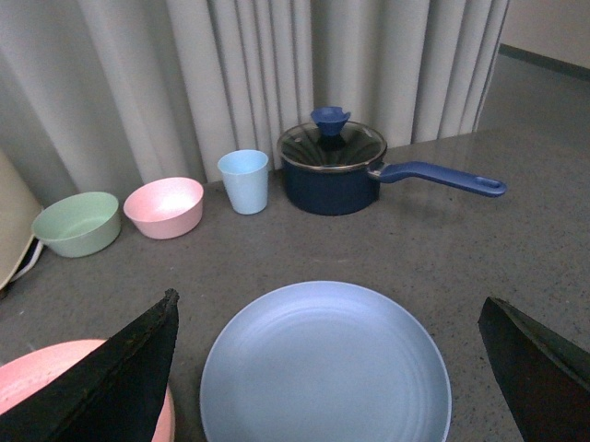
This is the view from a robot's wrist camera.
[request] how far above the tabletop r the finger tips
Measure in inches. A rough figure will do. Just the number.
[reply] 10
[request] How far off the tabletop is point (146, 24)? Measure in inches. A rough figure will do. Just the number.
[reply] 10
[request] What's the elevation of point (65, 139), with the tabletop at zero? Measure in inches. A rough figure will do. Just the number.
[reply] 5
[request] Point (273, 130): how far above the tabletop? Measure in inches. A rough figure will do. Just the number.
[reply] 3
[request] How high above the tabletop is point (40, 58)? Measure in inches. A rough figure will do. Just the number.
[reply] 9
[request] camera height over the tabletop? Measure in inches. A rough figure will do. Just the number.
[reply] 13
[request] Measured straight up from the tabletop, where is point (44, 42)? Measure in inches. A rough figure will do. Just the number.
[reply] 10
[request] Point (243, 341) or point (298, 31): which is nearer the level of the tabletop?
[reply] point (243, 341)
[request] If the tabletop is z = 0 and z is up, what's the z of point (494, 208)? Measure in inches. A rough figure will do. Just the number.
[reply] 0
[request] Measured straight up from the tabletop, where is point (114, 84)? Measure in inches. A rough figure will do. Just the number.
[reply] 8
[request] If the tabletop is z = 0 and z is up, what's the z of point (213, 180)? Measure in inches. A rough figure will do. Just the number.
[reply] 0
